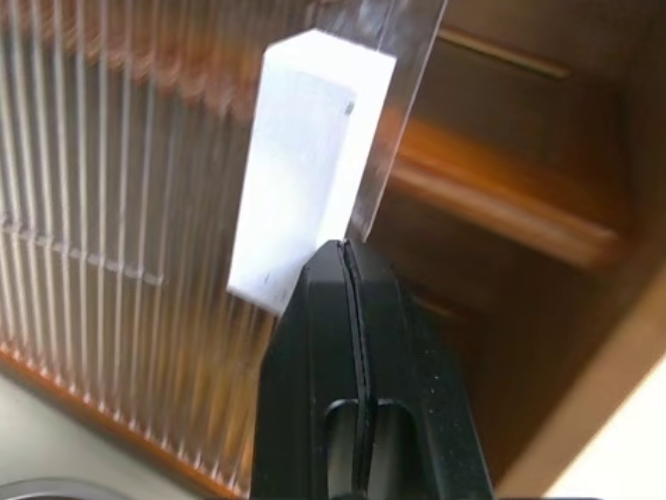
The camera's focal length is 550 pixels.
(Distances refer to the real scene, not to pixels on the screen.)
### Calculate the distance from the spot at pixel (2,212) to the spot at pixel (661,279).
18.9 cm

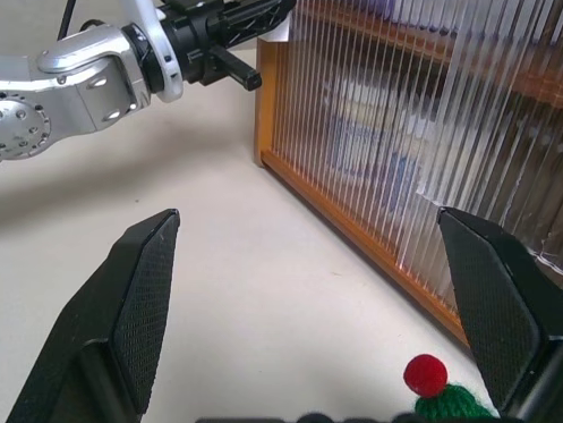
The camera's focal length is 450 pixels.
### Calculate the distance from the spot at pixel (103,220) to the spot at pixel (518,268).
33.4 cm

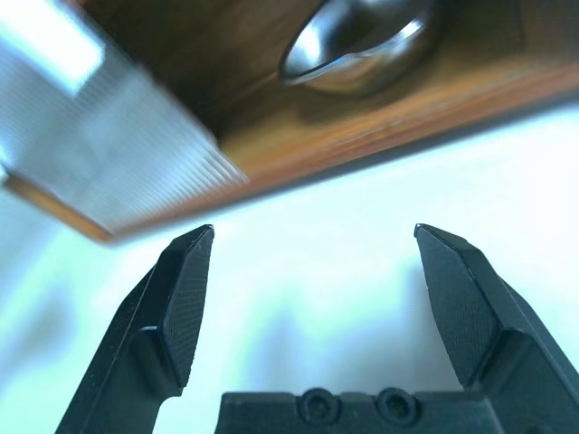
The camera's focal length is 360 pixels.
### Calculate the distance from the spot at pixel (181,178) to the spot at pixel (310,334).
15.3 cm

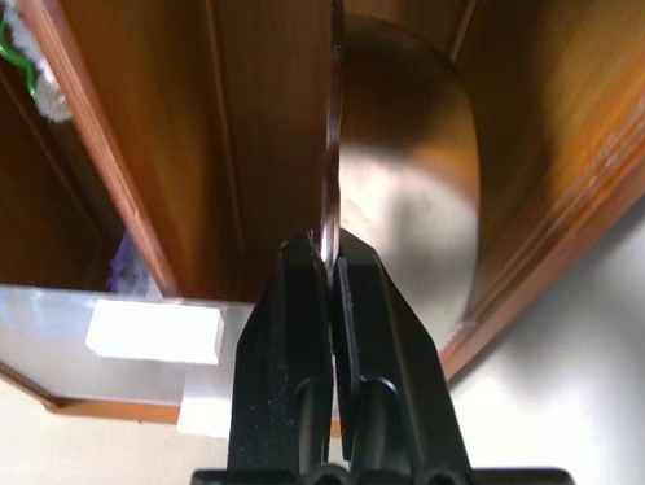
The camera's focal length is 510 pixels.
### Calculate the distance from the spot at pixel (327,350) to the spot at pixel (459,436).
2.1 cm

